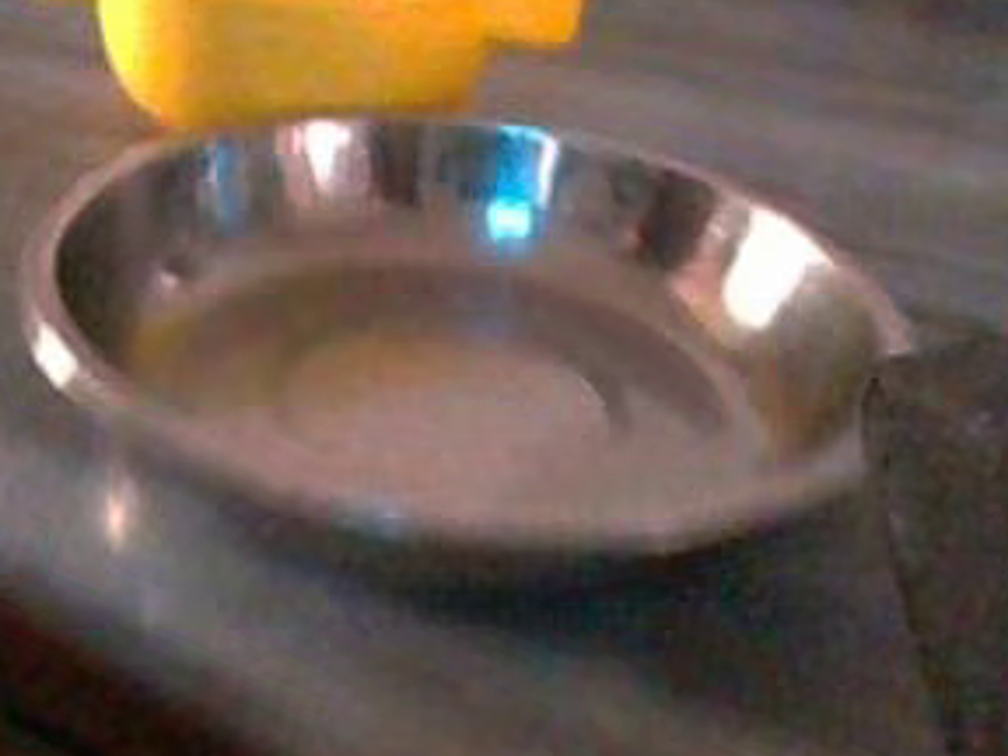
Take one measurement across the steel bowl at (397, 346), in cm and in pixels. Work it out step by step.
Physical span ~ 14.2 cm
Opposite edges: (33, 346), (908, 346)
Apparent span = 908 - 33 = 875 px
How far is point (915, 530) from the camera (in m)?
0.09
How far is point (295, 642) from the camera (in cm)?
21.0
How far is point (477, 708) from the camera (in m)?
0.20
